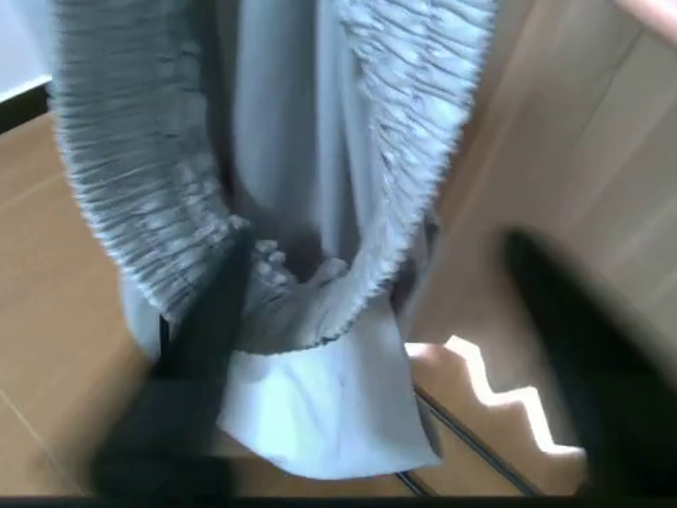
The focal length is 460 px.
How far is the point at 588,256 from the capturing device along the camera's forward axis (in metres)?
0.638

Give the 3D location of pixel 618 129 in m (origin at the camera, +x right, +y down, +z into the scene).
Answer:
(0.306, -0.137, 0.489)

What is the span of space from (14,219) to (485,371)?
4.197 feet

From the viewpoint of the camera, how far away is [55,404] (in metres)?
0.999

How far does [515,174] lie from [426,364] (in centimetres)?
60.1

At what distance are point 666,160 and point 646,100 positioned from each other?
75 mm

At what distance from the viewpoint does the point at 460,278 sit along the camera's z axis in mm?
839

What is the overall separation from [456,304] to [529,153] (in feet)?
1.333

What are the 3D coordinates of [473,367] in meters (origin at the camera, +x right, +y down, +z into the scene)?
(0.322, 0.271, 1.079)

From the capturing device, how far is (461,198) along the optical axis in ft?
2.283

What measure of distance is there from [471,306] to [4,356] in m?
1.044

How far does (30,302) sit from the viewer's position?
1.119m

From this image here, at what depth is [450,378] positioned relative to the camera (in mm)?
1061

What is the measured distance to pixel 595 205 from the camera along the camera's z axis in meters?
0.574

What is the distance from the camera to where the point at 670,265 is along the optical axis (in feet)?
1.880

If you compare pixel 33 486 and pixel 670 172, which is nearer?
pixel 670 172

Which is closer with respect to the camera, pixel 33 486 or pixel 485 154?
pixel 485 154

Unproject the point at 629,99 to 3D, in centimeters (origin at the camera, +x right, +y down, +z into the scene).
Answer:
(30.1, -16.0, 46.1)

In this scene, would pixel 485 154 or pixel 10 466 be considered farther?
pixel 10 466

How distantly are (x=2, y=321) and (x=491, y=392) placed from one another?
1.170 m

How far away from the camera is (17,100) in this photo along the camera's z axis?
4.771 ft
